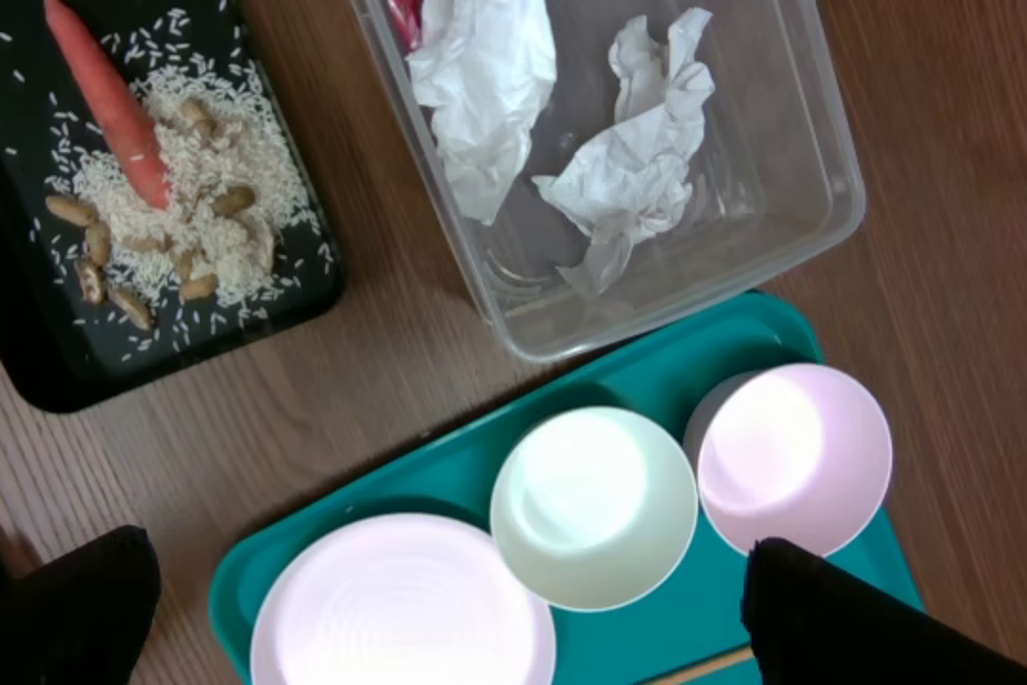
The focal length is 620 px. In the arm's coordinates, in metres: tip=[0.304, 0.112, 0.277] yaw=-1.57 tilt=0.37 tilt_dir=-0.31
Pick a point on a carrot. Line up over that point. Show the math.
Carrot: at (122, 120)
Where the gripper would land: (397, 350)
Error right in the image ~ -0.144 m
Error up in the image ~ 0.123 m
Image right, in the arm's axes = (cos(yaw), sin(yaw)) = (cos(-1.57), sin(-1.57)) = (0.001, -1.000)
Image up, in the arm's axes = (-sin(yaw), cos(yaw)) = (1.000, 0.001)
Move = error right * image right + error up * image up = -0.144 * (0.001, -1.000) + 0.123 * (1.000, 0.001) = (0.123, 0.144) m
Goal = tip + move = (0.304, 0.112) + (0.123, 0.144) = (0.427, 0.256) m
Length of the move = sqrt(0.123**2 + 0.144**2) = 0.189 m
Lined up before moving (within 0.02 m)? 0.189 >= 0.02, so no
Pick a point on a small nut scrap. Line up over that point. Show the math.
Small nut scrap: at (73, 210)
Where the gripper would land: (397, 350)
Error right in the image ~ -0.180 m
Error up in the image ~ 0.079 m
Image right, in the arm's axes = (cos(yaw), sin(yaw)) = (cos(-1.57), sin(-1.57)) = (0.001, -1.000)
Image up, in the arm's axes = (-sin(yaw), cos(yaw)) = (1.000, 0.001)
Move = error right * image right + error up * image up = -0.180 * (0.001, -1.000) + 0.079 * (1.000, 0.001) = (0.079, 0.180) m
Goal = tip + move = (0.304, 0.112) + (0.079, 0.180) = (0.383, 0.292) m
Length of the move = sqrt(0.079**2 + 0.180**2) = 0.197 m
Lined up before moving (within 0.02 m)? 0.197 >= 0.02, so no
